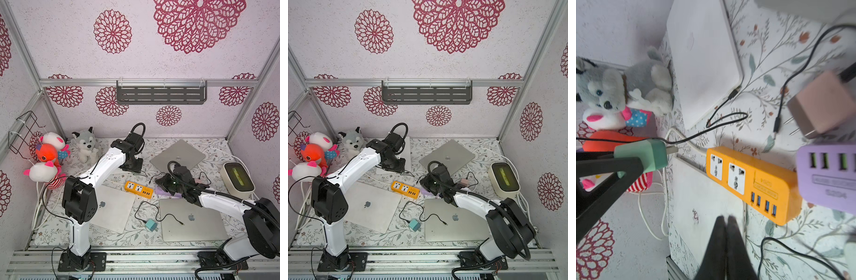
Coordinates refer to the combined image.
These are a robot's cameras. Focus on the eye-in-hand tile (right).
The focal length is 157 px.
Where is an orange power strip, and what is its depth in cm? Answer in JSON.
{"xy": [752, 179], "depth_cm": 19.5}
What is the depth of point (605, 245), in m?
0.541
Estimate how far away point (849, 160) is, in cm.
11.7
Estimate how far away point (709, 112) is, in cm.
31.5
